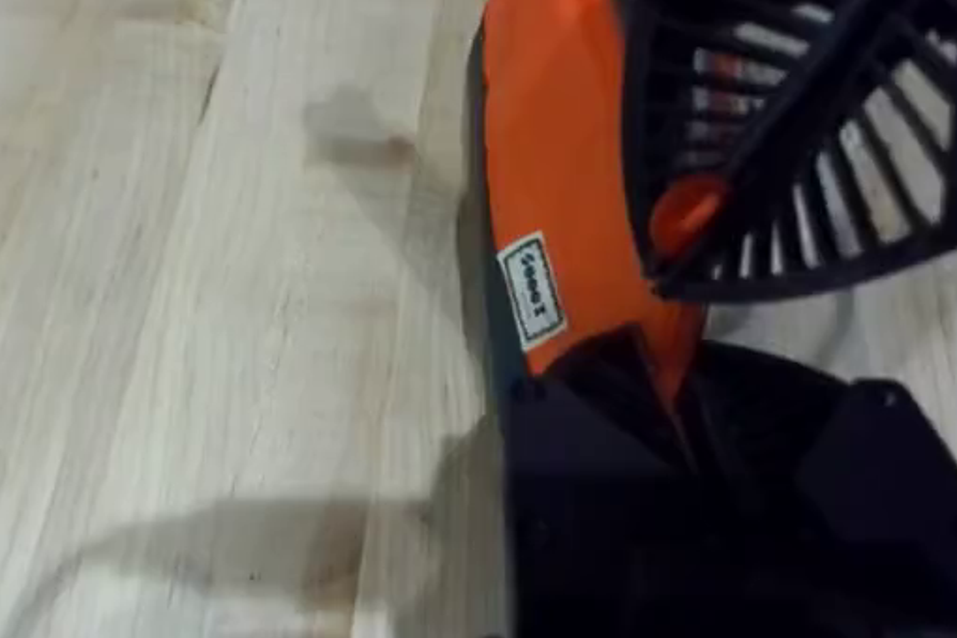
Looking at this picture, how long is the small white label located at column 539, row 314 (centimetres)? Digits only.
3.2
